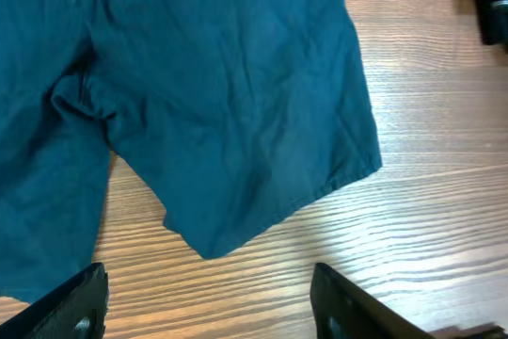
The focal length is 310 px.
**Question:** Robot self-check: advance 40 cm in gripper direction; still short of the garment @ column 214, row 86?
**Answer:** No

